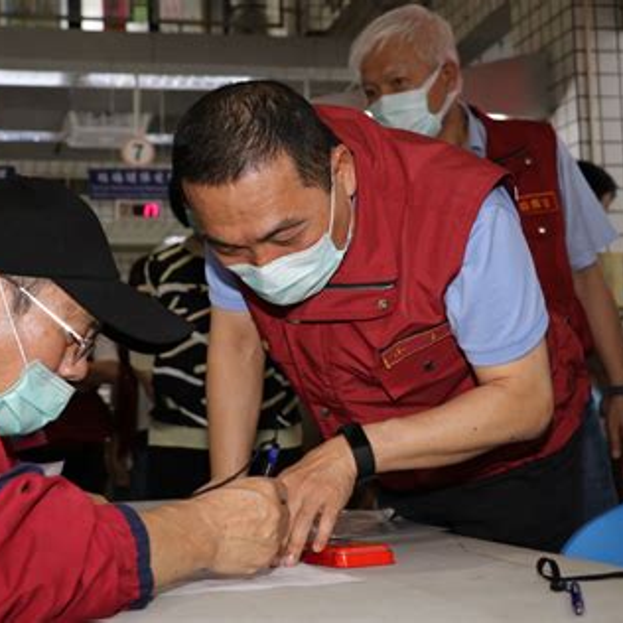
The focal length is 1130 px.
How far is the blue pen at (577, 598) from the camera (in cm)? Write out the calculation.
Edge pixels: (572, 581), (581, 615)
Physical span across the line of sight ≈ 4.0 cm
Span in the image = √((581 - 572)² + (615 - 581)²) = 35 px
Depth = focal length × physical span / span in the image = 1130 × 4.0 / 35 = 129.1 cm
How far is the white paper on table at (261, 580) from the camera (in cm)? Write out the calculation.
Edge pixels: (163, 592), (358, 578)
Physical span across the line of sight ≈ 26.2 cm
Span in the image = √((358 - 163)² + (592 - 578)²) = 196 px
Depth = focal length × physical span / span in the image = 1130 × 26.2 / 196 = 151.1 cm
